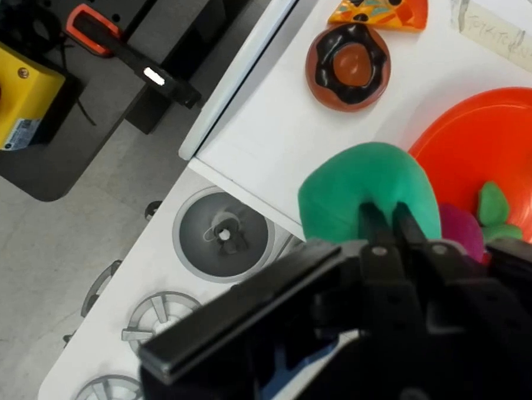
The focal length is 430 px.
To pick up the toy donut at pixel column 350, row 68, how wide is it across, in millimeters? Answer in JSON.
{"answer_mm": 58}

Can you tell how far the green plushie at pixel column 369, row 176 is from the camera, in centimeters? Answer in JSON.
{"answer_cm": 17.4}

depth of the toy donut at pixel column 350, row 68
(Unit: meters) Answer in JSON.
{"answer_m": 0.292}

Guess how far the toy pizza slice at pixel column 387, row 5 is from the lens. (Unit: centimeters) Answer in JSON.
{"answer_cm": 29.5}

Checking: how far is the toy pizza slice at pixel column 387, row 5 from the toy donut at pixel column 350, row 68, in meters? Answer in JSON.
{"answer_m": 0.051}

